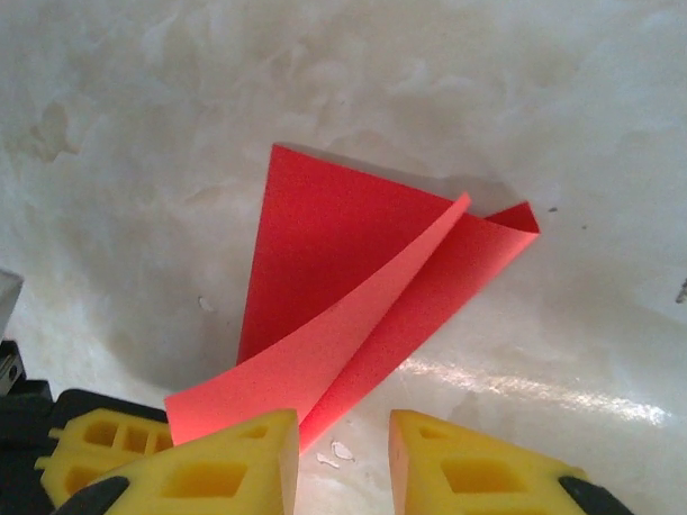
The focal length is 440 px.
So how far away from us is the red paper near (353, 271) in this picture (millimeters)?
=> 145 millimeters
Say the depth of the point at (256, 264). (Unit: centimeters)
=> 16.8 centimeters
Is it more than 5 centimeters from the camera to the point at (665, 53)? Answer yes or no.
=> Yes
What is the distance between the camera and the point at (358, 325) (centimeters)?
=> 13.3 centimeters
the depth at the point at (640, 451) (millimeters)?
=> 111 millimeters
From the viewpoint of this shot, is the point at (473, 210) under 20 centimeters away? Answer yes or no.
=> Yes
